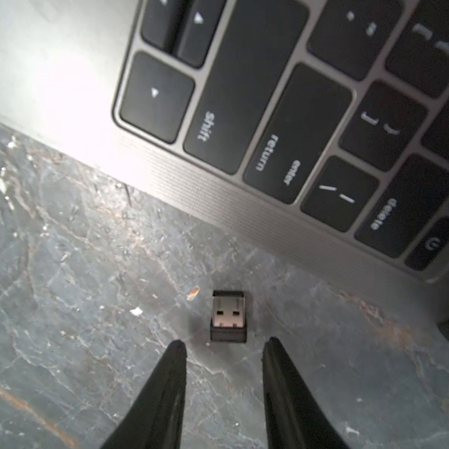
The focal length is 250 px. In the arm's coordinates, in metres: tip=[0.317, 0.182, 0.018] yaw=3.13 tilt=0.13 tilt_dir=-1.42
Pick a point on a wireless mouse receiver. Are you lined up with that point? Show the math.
Wireless mouse receiver: at (228, 317)
Where the gripper would land: (226, 340)
Gap right in the picture ≈ 0.001 m
Gap up in the picture ≈ 0.015 m
Picture right, in the arm's axes = (cos(yaw), sin(yaw)) = (cos(3.13), sin(3.13)) = (-1.000, 0.012)
Picture up, in the arm's axes = (-sin(yaw), cos(yaw)) = (-0.012, -1.000)
Move = gap right × picture right + gap up × picture up = 0.001 × (-1.000, 0.012) + 0.015 × (-0.012, -1.000) = (-0.001, -0.015) m
Target = tip + move = (0.317, 0.182) + (-0.001, -0.015) = (0.316, 0.167) m
Length of the move = √((-0.001)² + (-0.015)²) = 0.015 m
Lined up (within 0.02 m)? 0.015 < 0.02, so yes
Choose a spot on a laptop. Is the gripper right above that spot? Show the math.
Laptop: at (56, 77)
Where the gripper would land: (226, 340)
Gap right in the picture ≈ -0.050 m
Gap up in the picture ≈ 0.090 m
Picture right, in the arm's axes = (cos(yaw), sin(yaw)) = (cos(3.13), sin(3.13)) = (-1.000, 0.012)
Picture up, in the arm's axes = (-sin(yaw), cos(yaw)) = (-0.012, -1.000)
Move = gap right × picture right + gap up × picture up = -0.050 × (-1.000, 0.012) + 0.090 × (-0.012, -1.000) = (0.049, -0.091) m
Target = tip + move = (0.317, 0.182) + (0.049, -0.091) = (0.366, 0.091) m
Length of the move = √(0.049² + (-0.091)²) = 0.103 m
Lined up (within 0.02 m)? 0.103 ≥ 0.02, so no
